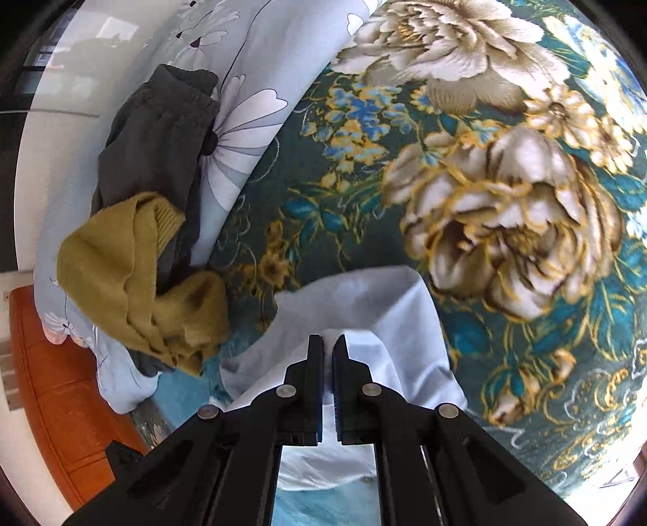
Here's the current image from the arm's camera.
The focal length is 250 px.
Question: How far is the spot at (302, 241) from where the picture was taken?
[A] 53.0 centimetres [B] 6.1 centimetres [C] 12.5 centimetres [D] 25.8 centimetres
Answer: [D]

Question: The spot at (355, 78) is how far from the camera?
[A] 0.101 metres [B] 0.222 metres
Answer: [B]

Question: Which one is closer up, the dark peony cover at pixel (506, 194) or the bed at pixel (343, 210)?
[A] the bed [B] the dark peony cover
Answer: [B]

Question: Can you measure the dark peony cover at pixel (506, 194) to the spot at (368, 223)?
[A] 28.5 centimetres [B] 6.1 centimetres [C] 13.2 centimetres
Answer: [C]

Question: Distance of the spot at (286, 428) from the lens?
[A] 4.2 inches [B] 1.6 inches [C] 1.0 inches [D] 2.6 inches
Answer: [D]

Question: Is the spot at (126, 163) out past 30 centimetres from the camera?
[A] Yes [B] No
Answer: [B]

